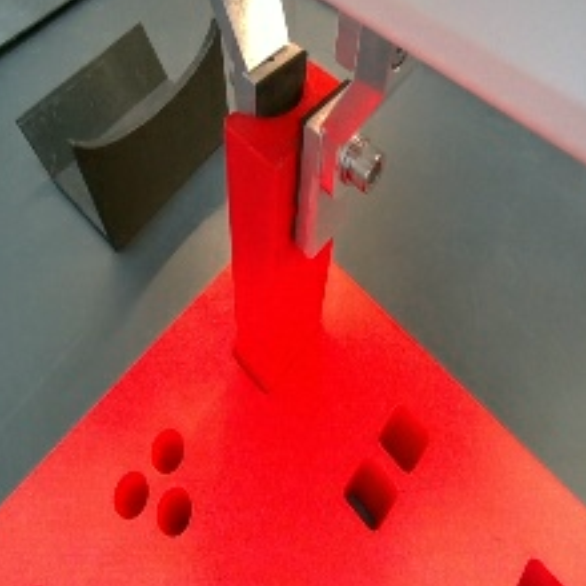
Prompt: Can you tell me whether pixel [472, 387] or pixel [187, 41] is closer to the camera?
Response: pixel [472, 387]

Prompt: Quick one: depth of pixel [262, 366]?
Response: 184 mm

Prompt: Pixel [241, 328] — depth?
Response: 184 mm

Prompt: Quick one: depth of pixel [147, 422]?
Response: 186 mm

